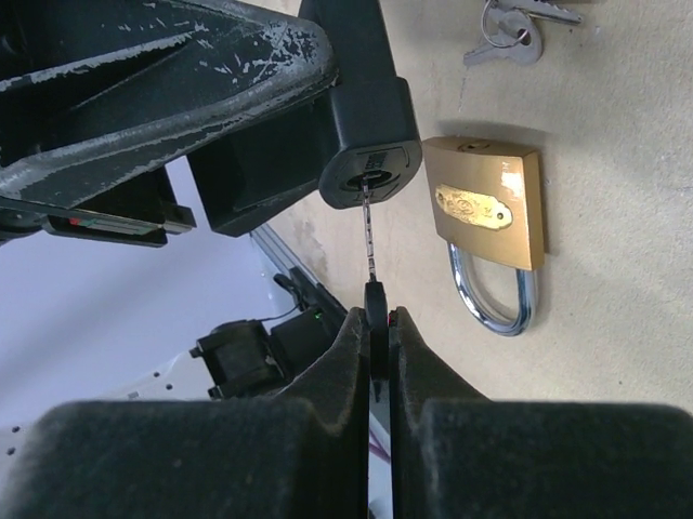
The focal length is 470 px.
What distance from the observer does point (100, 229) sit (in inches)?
6.04

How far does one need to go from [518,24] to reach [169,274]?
2.217 feet

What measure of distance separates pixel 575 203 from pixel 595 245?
1.8cm

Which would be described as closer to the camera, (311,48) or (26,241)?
(311,48)

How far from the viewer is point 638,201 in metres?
0.148

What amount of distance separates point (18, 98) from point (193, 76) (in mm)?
41

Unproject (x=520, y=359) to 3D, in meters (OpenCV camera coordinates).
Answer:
(0.094, 0.054, 0.247)

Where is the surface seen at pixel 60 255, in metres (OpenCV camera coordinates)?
(-0.378, -0.005, 0.654)

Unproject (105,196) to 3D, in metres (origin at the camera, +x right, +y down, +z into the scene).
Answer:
(-0.071, -0.019, 0.146)

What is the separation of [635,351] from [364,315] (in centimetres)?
11.8

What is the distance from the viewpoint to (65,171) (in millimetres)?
111

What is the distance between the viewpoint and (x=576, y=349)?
0.204 meters

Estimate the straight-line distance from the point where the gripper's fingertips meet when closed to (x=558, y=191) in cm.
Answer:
8.9

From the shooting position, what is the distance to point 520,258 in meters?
0.193

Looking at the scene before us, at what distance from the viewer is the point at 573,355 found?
20.8 cm

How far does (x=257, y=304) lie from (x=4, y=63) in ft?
2.439

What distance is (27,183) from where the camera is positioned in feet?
0.367

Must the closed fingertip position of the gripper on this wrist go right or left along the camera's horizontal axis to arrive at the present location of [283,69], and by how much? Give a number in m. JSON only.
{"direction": "left", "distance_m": 0.026}

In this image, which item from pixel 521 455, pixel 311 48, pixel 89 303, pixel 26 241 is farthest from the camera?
pixel 89 303

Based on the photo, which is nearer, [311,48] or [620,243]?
[311,48]

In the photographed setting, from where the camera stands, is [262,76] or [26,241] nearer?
[262,76]

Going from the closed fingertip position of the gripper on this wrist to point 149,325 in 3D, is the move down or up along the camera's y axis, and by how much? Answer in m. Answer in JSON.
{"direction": "down", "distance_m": 0.088}

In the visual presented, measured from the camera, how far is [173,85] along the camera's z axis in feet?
0.385

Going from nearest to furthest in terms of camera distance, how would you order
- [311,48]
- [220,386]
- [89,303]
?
[311,48]
[220,386]
[89,303]

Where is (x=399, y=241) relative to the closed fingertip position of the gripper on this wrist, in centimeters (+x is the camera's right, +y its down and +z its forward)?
(2.5, -3.0, 17.1)

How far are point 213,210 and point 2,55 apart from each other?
78 millimetres

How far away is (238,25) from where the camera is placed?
4.49 inches
